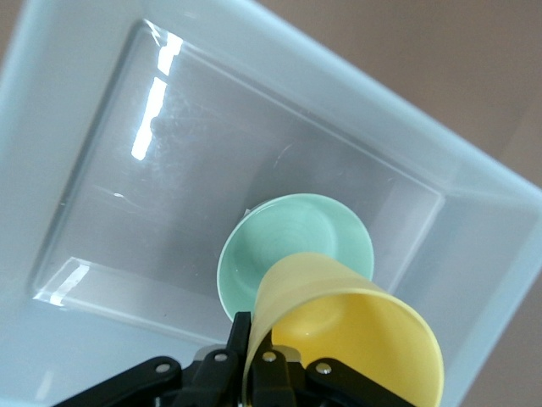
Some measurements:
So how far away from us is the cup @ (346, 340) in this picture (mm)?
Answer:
188 mm
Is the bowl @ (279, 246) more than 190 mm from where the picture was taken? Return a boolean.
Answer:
True
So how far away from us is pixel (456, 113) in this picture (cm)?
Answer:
28.8 cm
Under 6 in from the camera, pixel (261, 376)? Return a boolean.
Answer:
True
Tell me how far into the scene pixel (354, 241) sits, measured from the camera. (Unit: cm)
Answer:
25.4 cm
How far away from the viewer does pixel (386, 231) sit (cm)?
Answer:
29.9 cm
